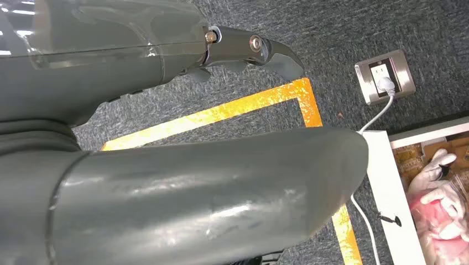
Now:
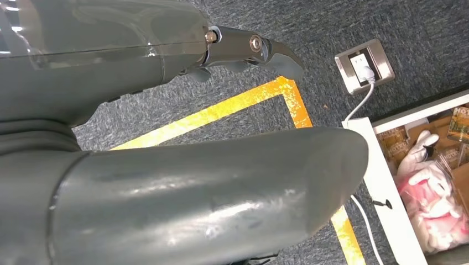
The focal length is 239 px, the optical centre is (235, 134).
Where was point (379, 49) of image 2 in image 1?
[401, 60]
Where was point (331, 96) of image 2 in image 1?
[346, 105]
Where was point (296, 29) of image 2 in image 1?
[318, 33]
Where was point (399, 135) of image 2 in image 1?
[413, 151]
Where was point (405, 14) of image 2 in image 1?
[433, 27]
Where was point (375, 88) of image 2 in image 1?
[394, 100]
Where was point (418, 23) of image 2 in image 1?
[446, 37]
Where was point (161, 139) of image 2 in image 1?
[170, 133]
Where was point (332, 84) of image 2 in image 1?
[349, 93]
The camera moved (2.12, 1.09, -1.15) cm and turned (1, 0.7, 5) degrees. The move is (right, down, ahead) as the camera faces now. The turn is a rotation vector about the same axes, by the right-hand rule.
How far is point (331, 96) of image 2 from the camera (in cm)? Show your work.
In image 1: (346, 105)
Lens distortion: small
Without the rotation = (346, 105) rotated by (-1, -0.7, -5) degrees = (339, 100)
Parallax in x = 339 - 331 = 8 px, too small to triangulate
Depth ~ 64.6 cm
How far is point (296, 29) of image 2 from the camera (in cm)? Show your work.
In image 1: (318, 33)
Lens distortion: small
Without the rotation = (318, 33) rotated by (-1, -0.7, -5) degrees = (305, 32)
Parallax in x = 305 - 296 = 9 px, too small to triangulate
Depth ~ 66.3 cm
